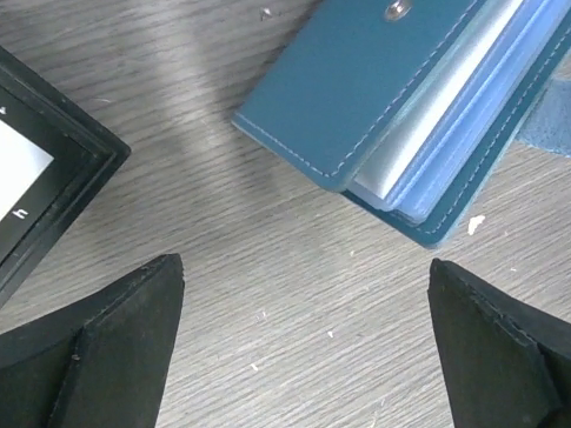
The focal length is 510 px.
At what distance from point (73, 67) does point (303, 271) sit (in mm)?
110

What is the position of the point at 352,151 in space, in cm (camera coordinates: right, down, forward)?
(1.8, -1.7, 13.7)

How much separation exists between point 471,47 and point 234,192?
0.309 feet

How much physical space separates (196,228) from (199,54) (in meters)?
0.061

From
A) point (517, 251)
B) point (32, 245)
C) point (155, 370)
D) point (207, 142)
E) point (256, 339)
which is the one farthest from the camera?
point (517, 251)

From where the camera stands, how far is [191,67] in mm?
171

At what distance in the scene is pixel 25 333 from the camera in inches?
3.65

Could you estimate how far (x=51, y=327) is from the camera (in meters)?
0.094

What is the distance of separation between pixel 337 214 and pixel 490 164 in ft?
0.237

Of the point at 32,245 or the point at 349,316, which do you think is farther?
the point at 349,316

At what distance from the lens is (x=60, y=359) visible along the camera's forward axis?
0.266 feet

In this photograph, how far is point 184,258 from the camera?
0.187m

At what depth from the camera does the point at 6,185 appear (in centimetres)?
14.4

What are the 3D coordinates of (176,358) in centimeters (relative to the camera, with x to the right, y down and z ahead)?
(-4.1, 5.5, 19.7)

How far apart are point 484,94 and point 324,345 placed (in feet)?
0.410

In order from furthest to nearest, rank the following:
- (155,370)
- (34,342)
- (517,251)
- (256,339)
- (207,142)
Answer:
1. (517,251)
2. (256,339)
3. (207,142)
4. (155,370)
5. (34,342)

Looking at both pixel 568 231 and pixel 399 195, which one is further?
pixel 568 231

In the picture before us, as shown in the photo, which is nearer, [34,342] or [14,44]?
[34,342]

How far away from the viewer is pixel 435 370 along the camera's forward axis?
0.801 feet

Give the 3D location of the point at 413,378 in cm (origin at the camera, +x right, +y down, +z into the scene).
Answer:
(6.2, 7.8, 24.1)

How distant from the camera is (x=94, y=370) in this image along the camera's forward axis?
92mm

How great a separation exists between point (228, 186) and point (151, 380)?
0.264 feet

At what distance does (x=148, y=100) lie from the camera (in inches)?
6.67
